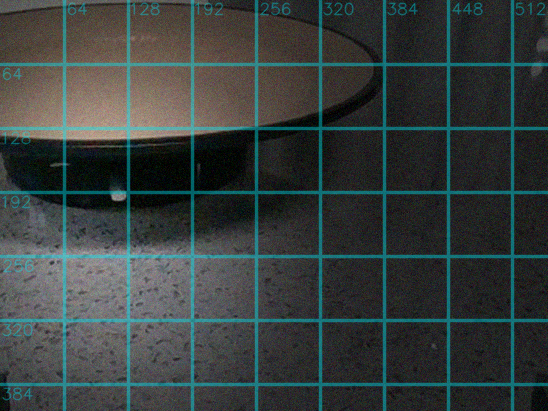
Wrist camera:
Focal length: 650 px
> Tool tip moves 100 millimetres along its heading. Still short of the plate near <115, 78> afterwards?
yes
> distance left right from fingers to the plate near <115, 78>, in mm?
left: 56 millimetres
